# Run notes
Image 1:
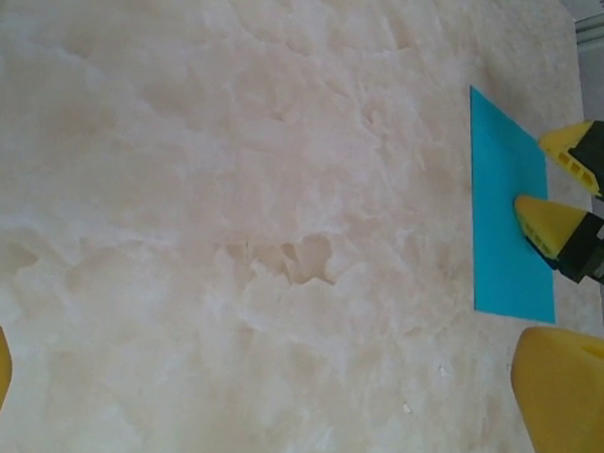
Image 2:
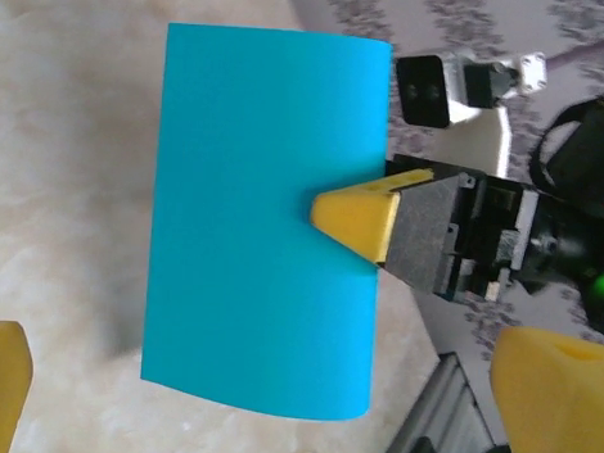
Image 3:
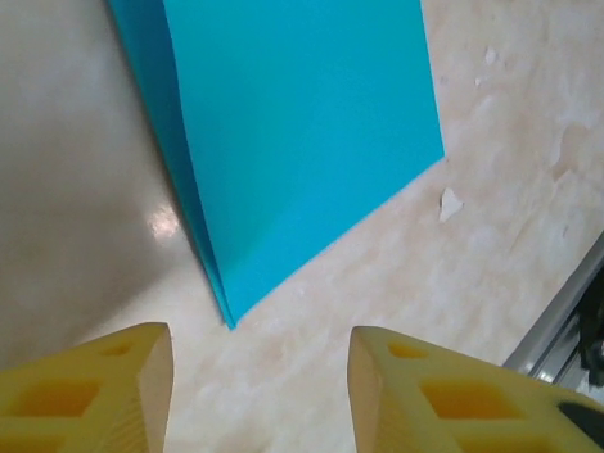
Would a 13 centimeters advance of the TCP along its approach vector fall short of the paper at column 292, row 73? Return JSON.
{"estimate": false}
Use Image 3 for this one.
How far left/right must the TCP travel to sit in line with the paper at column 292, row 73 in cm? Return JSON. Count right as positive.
{"right_cm": 0.8}
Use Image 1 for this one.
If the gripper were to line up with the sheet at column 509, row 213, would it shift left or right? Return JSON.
{"estimate": "right"}
